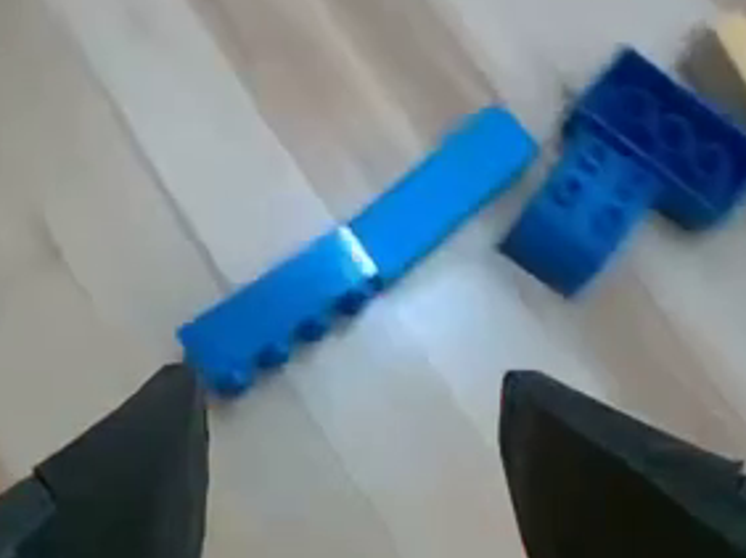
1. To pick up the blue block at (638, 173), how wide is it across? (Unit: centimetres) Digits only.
3.3
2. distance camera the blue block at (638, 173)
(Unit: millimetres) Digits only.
292
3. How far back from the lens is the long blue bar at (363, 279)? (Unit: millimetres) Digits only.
285
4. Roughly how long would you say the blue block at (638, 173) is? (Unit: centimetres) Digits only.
5.3
